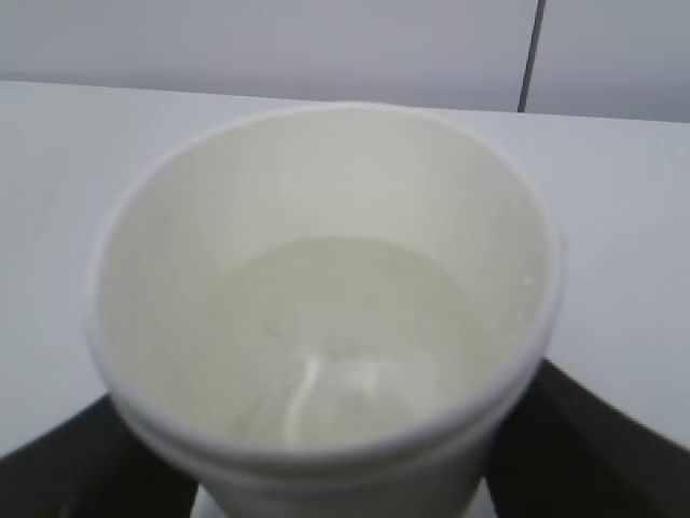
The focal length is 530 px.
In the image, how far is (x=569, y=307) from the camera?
185 mm

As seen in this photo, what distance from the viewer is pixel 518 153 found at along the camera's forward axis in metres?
0.256

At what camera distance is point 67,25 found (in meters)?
0.318

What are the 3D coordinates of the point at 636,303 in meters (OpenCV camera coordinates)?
(0.100, 0.022, 0.185)

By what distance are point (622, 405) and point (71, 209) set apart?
9.00 inches

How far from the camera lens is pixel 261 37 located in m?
0.301

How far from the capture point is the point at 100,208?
238 millimetres

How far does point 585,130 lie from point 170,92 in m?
0.236

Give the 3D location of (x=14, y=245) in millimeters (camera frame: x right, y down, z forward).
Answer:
(-139, 3, 223)

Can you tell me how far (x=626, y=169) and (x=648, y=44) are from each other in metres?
0.074

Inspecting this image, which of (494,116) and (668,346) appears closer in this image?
(668,346)

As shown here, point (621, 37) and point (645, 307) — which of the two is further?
point (621, 37)

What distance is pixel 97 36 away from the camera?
31.9cm

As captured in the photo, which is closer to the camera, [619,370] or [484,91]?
[619,370]

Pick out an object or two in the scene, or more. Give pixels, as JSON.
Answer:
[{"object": "paper cup", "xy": [325, 313]}]

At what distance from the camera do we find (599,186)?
235 millimetres

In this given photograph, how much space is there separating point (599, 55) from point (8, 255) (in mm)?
292

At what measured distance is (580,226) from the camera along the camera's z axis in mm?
216
